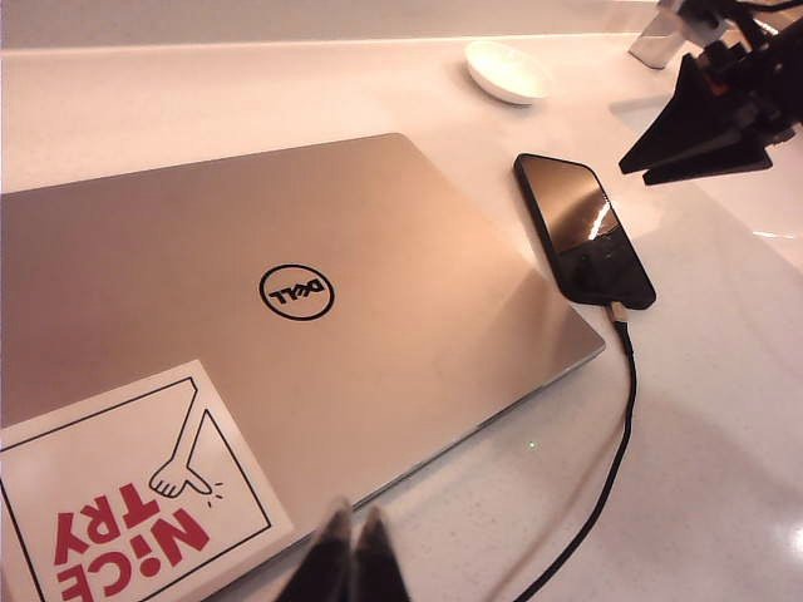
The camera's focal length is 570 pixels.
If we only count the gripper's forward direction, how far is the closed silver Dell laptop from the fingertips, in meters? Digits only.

0.197

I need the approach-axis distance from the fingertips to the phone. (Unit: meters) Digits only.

0.363

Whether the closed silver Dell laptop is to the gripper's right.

no

